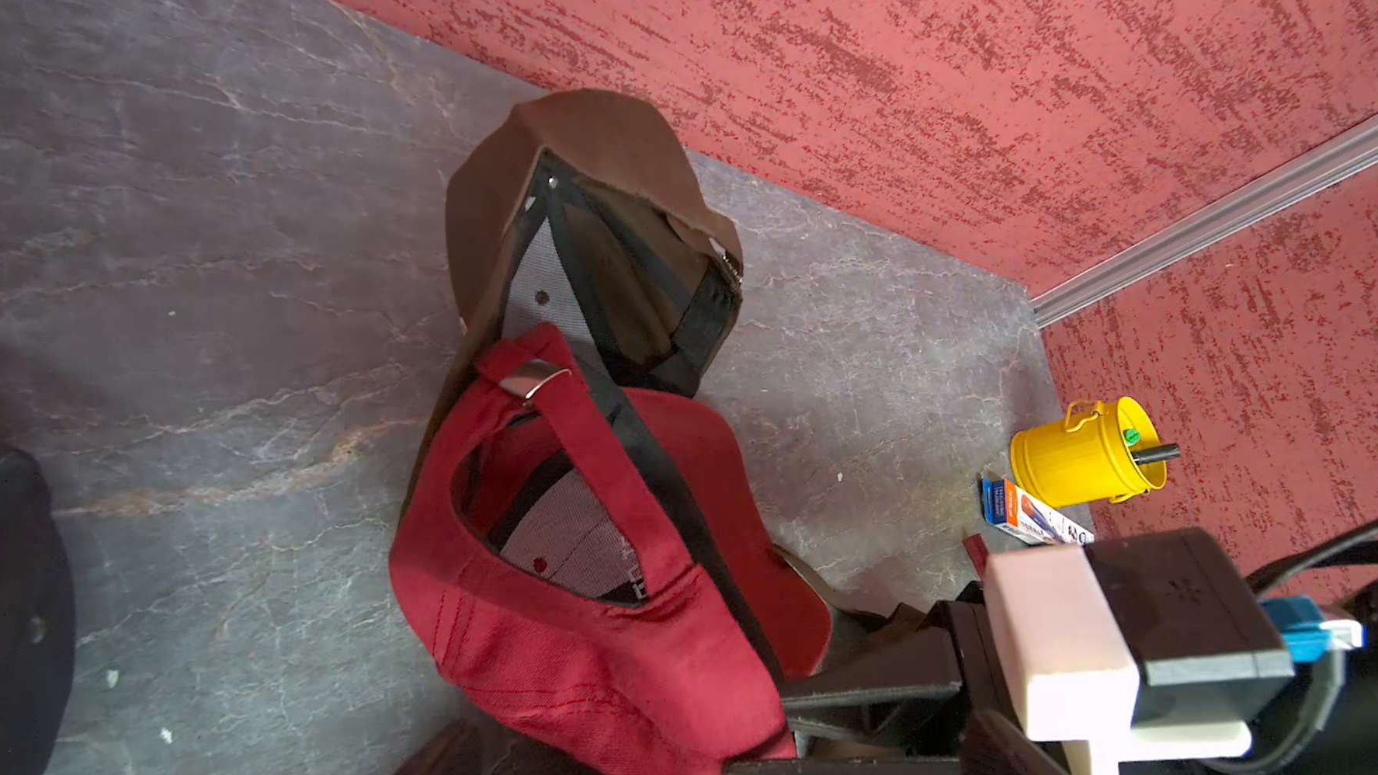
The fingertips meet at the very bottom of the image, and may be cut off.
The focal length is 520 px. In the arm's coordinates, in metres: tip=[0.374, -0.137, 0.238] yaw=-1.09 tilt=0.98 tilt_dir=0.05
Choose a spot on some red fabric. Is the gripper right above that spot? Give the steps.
Red fabric: pixel (643, 686)
Going straight down, the gripper lands at: (555, 710)
Error right in the picture ≈ 0.018 m
Error up in the picture ≈ 0.008 m
Picture right, in the arm's axes = (cos(yaw), sin(yaw)) = (cos(-1.09), sin(-1.09)) = (0.462, -0.887)
Picture up, in the arm's axes = (-sin(yaw), cos(yaw)) = (0.887, 0.462)
Move = error right × picture right + error up × picture up = 0.018 × (0.462, -0.887) + 0.008 × (0.887, 0.462) = (0.015, -0.012) m
Target = tip + move = (0.374, -0.137) + (0.015, -0.012) = (0.389, -0.149) m
Length of the move = √(0.015² + (-0.012)²) = 0.019 m
Lined up (within 0.02 m)? 0.019 < 0.02, so yes
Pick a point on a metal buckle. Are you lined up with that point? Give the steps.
Metal buckle: pixel (535, 373)
Going straight down, the gripper lands at: (555, 710)
Error right in the picture ≈ -0.025 m
Error up in the picture ≈ 0.106 m
Picture right, in the arm's axes = (cos(yaw), sin(yaw)) = (cos(-1.09), sin(-1.09)) = (0.462, -0.887)
Picture up, in the arm's axes = (-sin(yaw), cos(yaw)) = (0.887, 0.462)
Move = error right × picture right + error up × picture up = -0.025 × (0.462, -0.887) + 0.106 × (0.887, 0.462) = (0.082, 0.071) m
Target = tip + move = (0.374, -0.137) + (0.082, 0.071) = (0.456, -0.066) m
Length of the move = √(0.082² + 0.071²) = 0.108 m
Lined up (within 0.02 m)? 0.108 ≥ 0.02, so no
